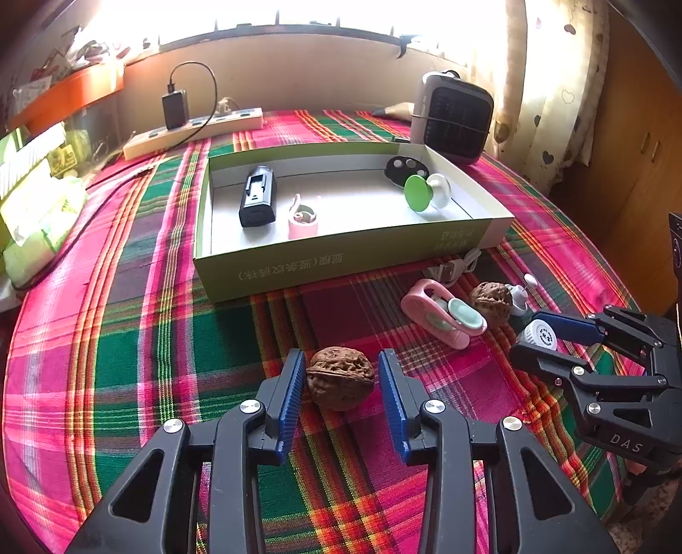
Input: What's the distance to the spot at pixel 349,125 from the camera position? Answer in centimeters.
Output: 40.7 centimeters
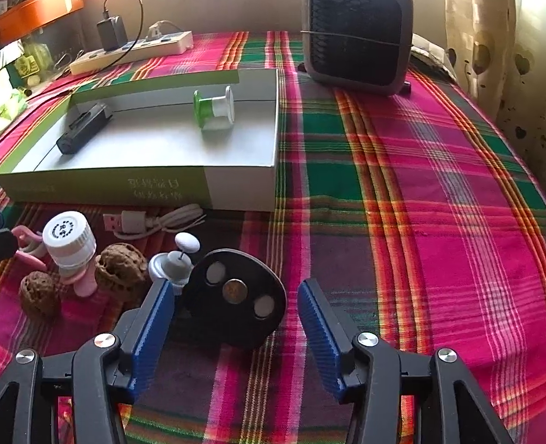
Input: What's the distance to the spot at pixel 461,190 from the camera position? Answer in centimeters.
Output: 18.6 centimeters
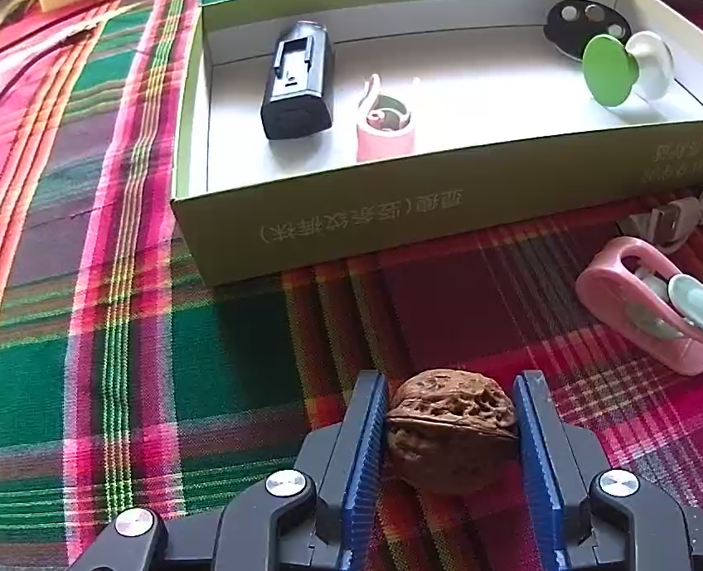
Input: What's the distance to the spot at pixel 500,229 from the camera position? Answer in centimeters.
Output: 16.0 centimeters
